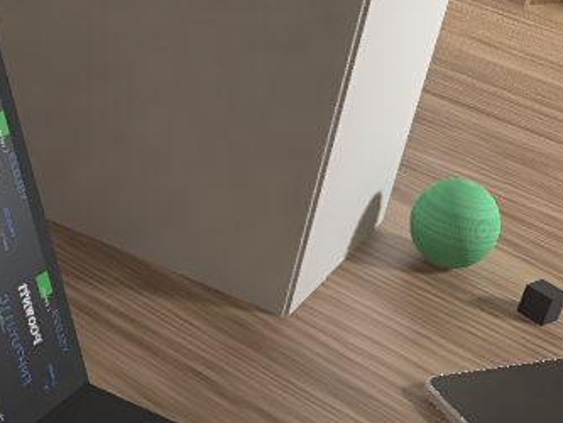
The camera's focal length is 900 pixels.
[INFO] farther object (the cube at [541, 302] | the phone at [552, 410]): The cube
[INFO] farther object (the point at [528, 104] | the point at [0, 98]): The point at [528, 104]
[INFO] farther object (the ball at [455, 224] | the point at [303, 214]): The ball at [455, 224]
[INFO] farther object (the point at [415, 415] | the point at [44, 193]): The point at [44, 193]
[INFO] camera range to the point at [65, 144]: 0.576 meters
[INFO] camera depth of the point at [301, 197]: 0.521 meters
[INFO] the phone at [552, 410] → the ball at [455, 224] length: 0.168 meters
